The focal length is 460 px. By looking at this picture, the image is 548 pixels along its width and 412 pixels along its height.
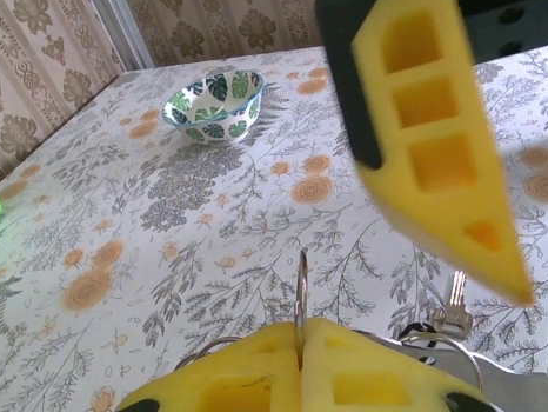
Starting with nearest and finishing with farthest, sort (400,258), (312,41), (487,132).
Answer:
(487,132) < (400,258) < (312,41)

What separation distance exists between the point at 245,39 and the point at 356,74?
0.755 meters

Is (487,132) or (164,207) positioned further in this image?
(164,207)

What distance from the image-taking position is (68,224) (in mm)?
502

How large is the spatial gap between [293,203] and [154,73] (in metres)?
0.487

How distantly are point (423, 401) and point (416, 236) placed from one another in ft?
0.111

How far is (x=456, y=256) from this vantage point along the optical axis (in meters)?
0.082

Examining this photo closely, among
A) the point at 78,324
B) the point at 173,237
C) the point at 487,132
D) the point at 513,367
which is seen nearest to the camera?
the point at 487,132

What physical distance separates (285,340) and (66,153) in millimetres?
636

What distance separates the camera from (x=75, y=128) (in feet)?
2.293

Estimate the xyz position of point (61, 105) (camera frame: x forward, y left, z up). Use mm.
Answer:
(740, 341, 162)

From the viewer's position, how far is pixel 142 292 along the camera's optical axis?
15.46 inches

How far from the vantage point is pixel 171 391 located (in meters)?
0.069

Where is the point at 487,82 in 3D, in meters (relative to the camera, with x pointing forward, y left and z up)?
(0.494, -0.239, 0.138)

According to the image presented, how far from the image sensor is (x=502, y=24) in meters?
0.117

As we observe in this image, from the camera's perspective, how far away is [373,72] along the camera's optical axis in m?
0.085

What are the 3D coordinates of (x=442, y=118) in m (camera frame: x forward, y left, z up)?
(0.088, -0.033, 0.017)

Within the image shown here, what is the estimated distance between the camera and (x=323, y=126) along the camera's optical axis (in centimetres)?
51.4

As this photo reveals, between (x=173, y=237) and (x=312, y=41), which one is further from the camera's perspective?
(x=312, y=41)

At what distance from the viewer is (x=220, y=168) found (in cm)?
50.6

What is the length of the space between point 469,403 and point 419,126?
0.046m

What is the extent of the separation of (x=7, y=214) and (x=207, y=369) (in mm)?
568

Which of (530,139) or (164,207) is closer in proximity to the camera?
(530,139)
